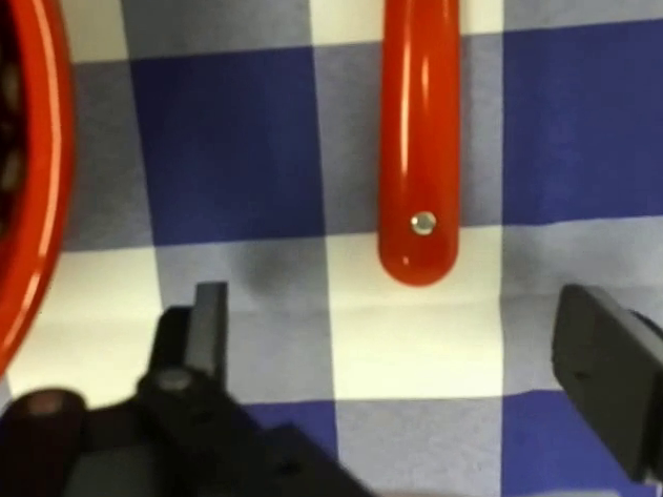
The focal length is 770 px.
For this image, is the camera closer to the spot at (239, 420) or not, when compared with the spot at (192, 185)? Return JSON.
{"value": true}
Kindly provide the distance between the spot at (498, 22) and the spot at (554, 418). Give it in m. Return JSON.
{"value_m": 0.097}
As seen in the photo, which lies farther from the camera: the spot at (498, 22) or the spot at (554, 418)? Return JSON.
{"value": "spot at (554, 418)"}
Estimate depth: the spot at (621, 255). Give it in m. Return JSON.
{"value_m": 0.185}
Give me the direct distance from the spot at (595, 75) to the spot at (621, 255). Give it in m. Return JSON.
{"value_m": 0.042}
